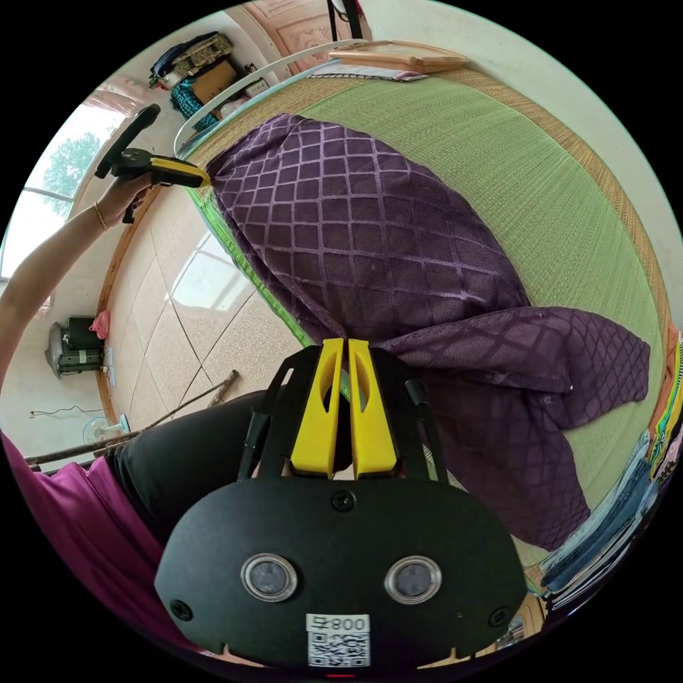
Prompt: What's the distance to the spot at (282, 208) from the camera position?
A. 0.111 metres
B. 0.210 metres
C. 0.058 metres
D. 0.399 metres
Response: B. 0.210 metres

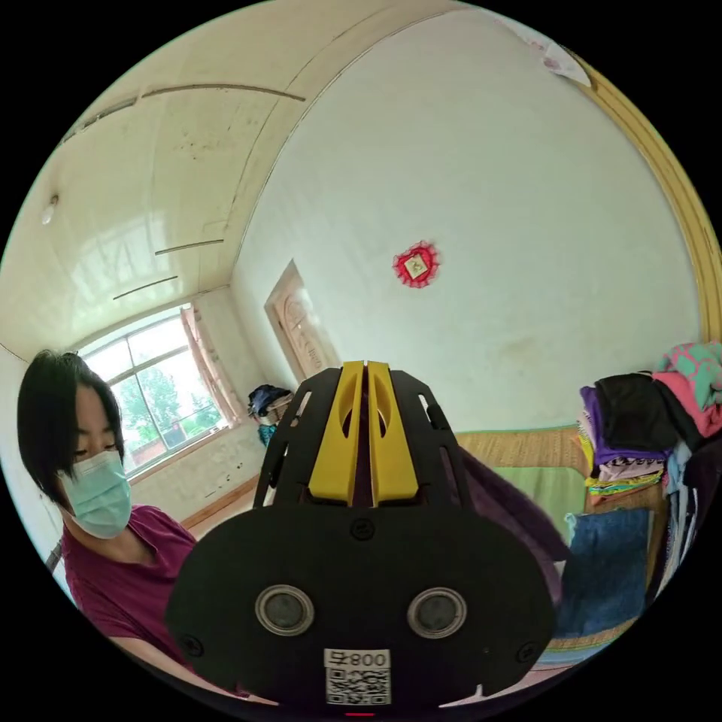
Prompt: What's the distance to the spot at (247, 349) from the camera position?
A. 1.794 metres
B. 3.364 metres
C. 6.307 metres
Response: B. 3.364 metres

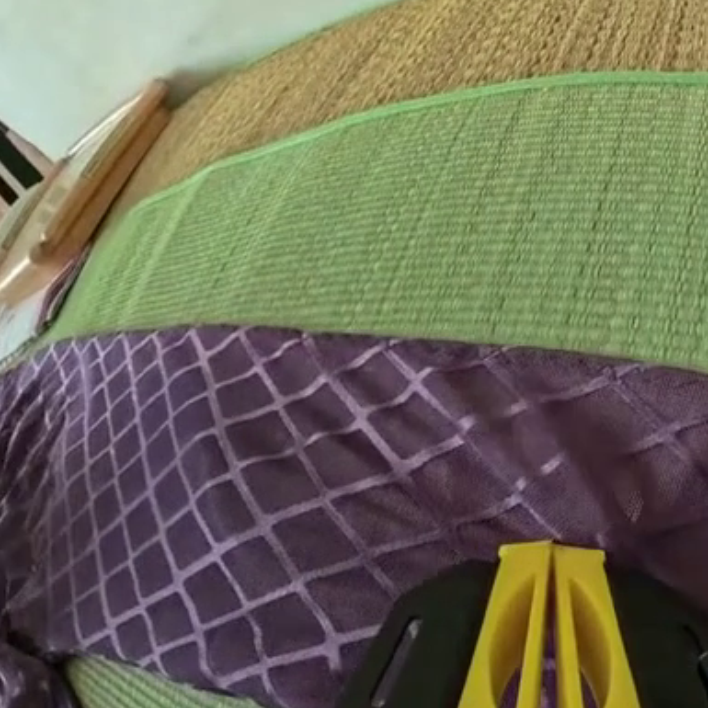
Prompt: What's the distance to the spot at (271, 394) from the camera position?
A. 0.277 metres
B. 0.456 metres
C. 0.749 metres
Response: A. 0.277 metres

